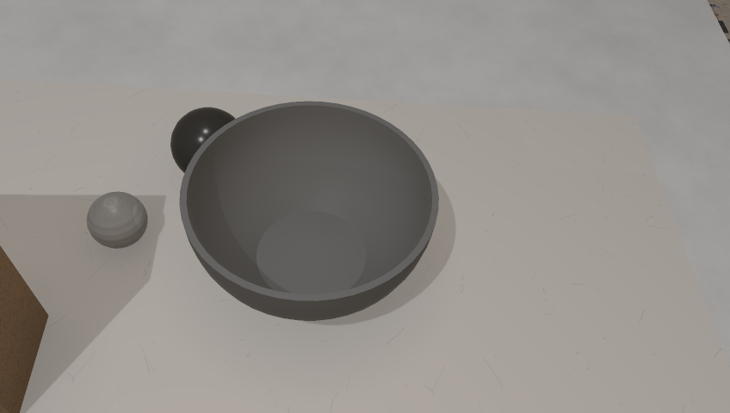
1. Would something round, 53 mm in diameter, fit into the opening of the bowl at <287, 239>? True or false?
true
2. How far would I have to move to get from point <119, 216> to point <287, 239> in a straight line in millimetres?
87
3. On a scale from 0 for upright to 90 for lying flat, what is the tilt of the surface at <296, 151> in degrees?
25
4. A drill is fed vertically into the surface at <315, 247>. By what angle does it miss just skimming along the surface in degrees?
90
